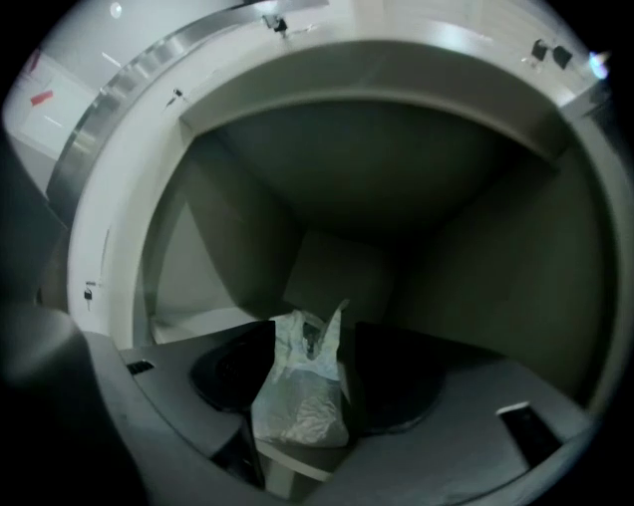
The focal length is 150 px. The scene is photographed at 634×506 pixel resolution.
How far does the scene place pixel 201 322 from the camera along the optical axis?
6.69 inches

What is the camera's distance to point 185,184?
0.122 metres

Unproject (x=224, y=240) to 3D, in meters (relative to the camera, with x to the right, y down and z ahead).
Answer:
(-0.138, -0.019, 0.205)

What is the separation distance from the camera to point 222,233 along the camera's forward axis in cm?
19.8

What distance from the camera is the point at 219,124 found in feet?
0.265

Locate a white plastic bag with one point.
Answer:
[298,396]

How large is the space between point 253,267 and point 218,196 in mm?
156

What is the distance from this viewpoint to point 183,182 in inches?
4.68

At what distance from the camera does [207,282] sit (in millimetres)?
196

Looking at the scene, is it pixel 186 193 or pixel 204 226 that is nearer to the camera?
pixel 186 193

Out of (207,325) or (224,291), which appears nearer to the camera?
(207,325)

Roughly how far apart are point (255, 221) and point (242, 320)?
0.176 metres

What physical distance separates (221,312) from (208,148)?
24.3cm

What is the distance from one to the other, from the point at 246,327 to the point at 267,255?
255 millimetres

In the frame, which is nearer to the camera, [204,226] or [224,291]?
[204,226]

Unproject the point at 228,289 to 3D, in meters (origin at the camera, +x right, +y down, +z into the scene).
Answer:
(-0.156, 0.065, 0.240)

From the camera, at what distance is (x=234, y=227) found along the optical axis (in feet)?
0.703

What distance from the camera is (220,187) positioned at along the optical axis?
16.7 centimetres
